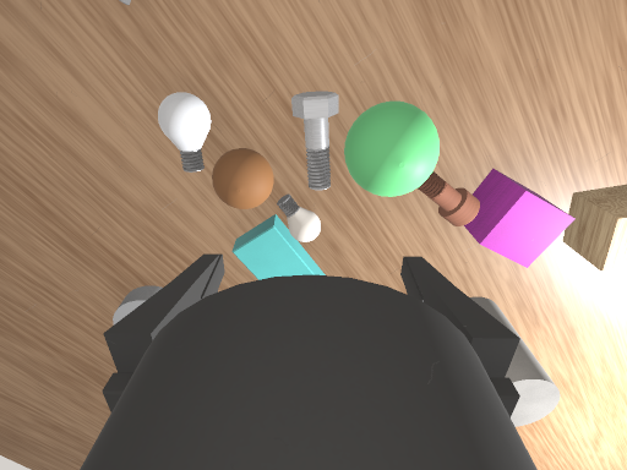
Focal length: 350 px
Q1. Work out how far the bulb at (300,219) is from the camera's viewpoint. Roughly is fine.
A1. I'd estimate 0.24 m.

Q2. distance camera the ball at (392,148)
Roughly is fine.
A2. The ball at (392,148) sits about 0.19 m away.

Q3. Measure the bulb at (300,219) to the ball at (392,148), straight line. Roughly is fine.
A3. My estimate is 0.09 m.

Q4. In this picture, how far from the camera is the cube at (514,219)? Roughly is fine.
A4. Close to 0.22 m.

Q5. Check whether the bolt at (316,132) lies at a greater depth than the point at (42,202). Return a boolean.
A5. False

Q6. What distance separates the block at (273,251) from the camera? Roughly is fine.
A6. It's about 0.26 m away.

Q7. From where the camera sits, does the point at (491,96) lie nearer than the point at (179,271)? Return a boolean.
A7. True

Q8. Give an estimate of the distance between the bolt at (316,132) and the block at (273,251). Roughly is fine.
A8. ~0.09 m

